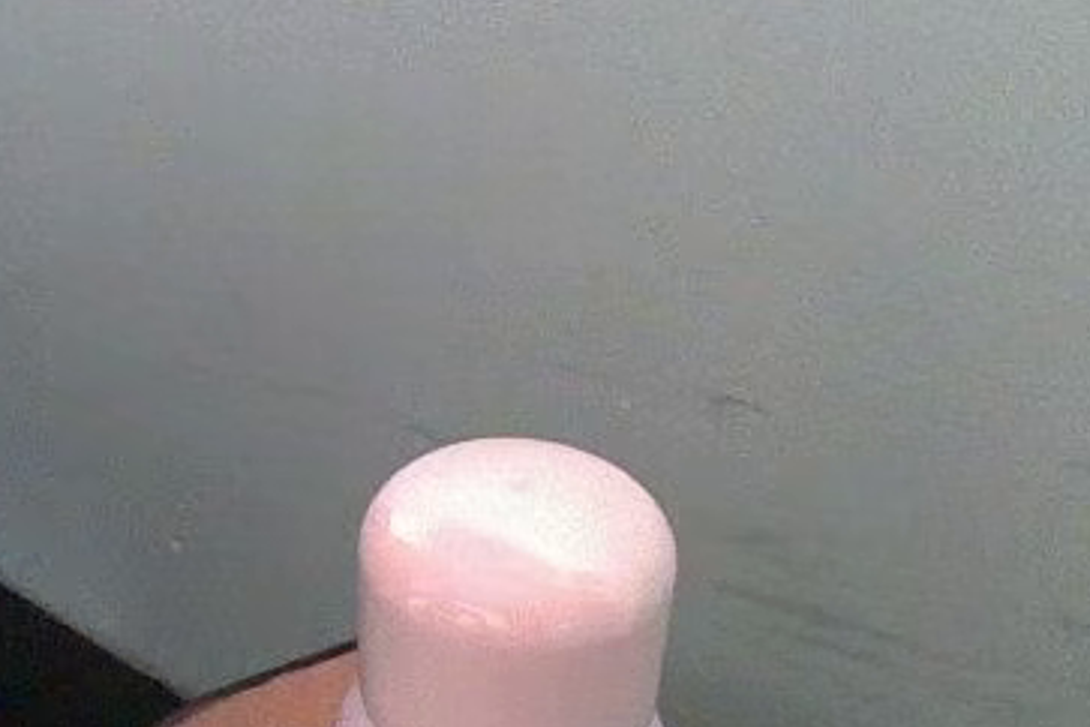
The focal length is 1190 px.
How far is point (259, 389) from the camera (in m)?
0.509
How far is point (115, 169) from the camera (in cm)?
54.4
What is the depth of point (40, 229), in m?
0.597
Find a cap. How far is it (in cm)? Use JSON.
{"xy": [514, 557], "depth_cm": 11.5}
